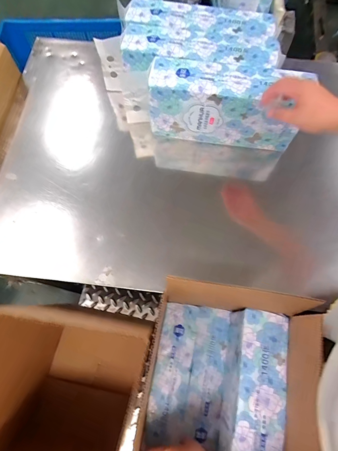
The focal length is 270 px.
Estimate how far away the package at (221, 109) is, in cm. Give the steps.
Endpoints: (152, 62), (317, 79)
Physical size ≈ 39.3 cm
Size in pixels = √((317 − 152)² + (79 − 62)²) = 166 px
Depth = focal length × physical size ÷ size in pixels = 270 × 39.3 ÷ 166 = 63.9 cm
